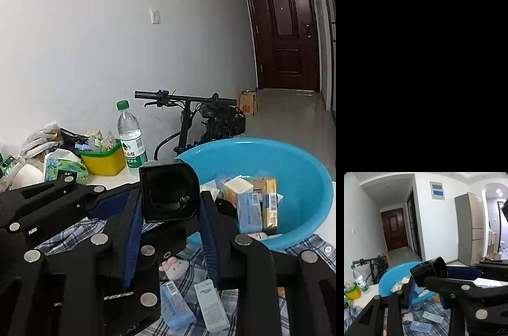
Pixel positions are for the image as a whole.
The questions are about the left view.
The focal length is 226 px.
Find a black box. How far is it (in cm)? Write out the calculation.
Pixel: (169, 194)
Edge pixels: (168, 162), (172, 221)
Apparent size = √((172 - 168)² + (221 - 162)²) = 59 px
Physical size ≈ 3.1 cm
Depth = focal length × physical size / apparent size = 226 × 3.1 / 59 = 11.9 cm
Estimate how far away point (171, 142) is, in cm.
164.3
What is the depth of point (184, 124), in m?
1.085
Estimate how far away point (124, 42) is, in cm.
116.8
